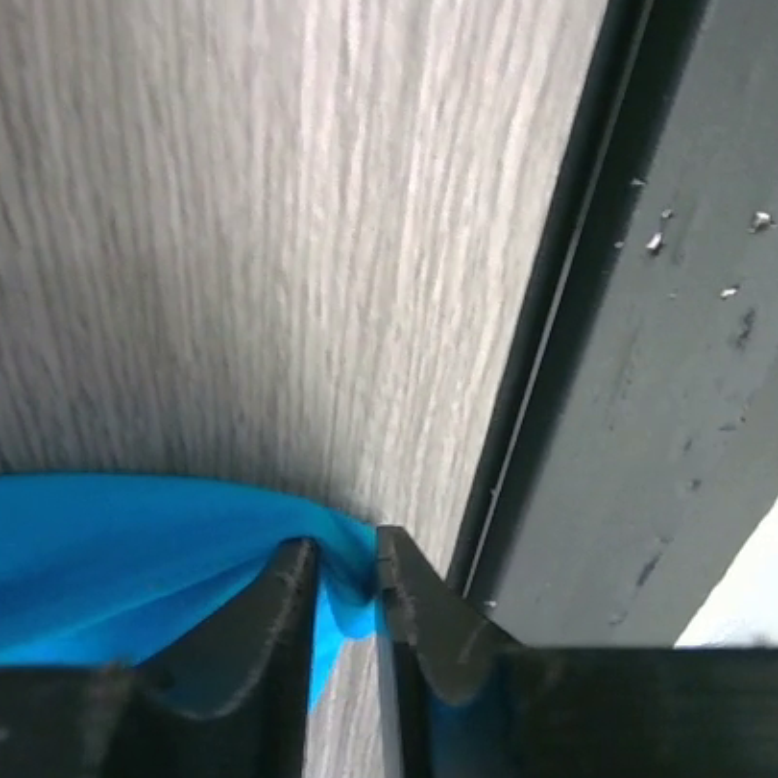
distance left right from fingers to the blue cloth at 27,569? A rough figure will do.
Roughly 6 cm left.
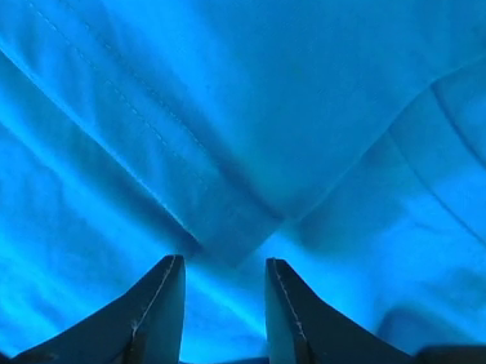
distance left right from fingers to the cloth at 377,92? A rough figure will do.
Roughly 4 cm right.
